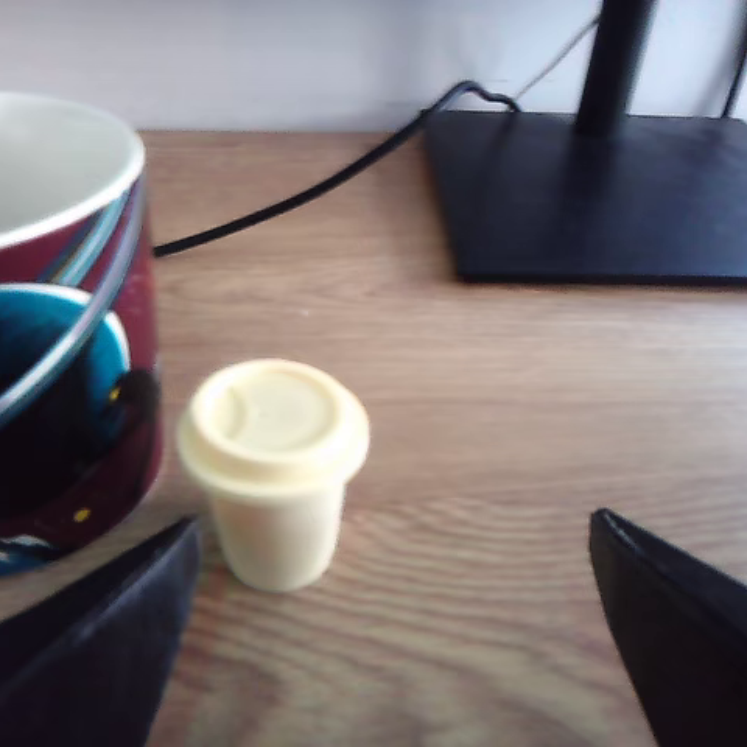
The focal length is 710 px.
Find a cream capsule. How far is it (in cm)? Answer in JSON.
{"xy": [271, 469], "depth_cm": 12.6}
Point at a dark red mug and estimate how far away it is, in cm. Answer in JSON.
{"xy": [0, 329], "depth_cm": 11.6}
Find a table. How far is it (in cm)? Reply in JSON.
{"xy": [545, 420], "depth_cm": 20.5}
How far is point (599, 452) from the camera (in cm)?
19.5
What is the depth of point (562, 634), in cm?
14.9
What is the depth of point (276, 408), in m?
0.138
